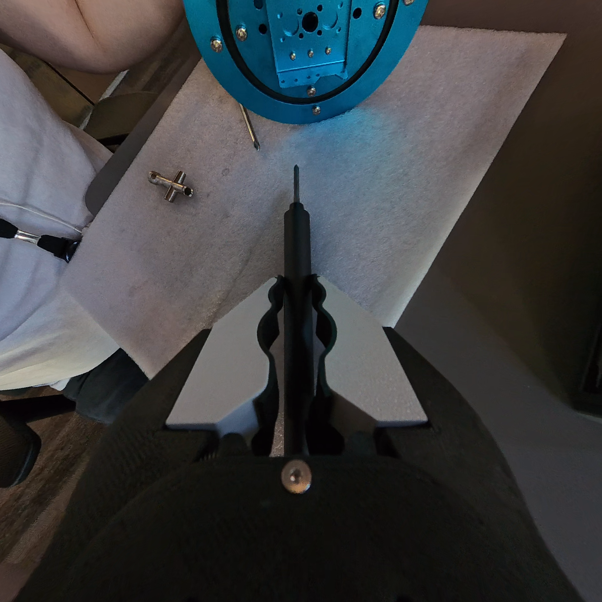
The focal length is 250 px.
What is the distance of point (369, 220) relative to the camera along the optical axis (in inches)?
6.22

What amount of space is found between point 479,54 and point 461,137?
0.06 m

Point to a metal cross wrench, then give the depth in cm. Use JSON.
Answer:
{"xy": [171, 189], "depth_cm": 20.8}

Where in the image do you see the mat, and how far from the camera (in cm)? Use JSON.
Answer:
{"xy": [407, 179], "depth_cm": 15.7}

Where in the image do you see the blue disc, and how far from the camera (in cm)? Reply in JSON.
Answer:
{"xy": [306, 58], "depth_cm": 14.3}

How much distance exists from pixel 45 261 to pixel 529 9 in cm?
42.3

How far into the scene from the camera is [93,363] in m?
0.34

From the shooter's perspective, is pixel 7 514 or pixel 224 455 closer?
pixel 224 455

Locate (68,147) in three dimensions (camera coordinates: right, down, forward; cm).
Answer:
(-23.8, -15.7, 25.9)

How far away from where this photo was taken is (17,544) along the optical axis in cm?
104.8

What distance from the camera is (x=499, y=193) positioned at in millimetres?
141

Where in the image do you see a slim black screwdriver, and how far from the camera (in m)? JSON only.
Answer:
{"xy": [296, 247], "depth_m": 0.142}

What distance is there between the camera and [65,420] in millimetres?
1136

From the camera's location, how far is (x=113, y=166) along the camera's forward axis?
25.6cm

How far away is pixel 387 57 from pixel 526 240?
132mm

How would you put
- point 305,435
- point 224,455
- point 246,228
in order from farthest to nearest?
point 246,228, point 305,435, point 224,455

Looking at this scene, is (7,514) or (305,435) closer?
(305,435)

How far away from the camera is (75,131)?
29.4cm

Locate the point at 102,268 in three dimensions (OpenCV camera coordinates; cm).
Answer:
(-17.5, -2.9, 22.2)

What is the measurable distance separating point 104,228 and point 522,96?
32.7 centimetres

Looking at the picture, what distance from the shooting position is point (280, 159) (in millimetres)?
190
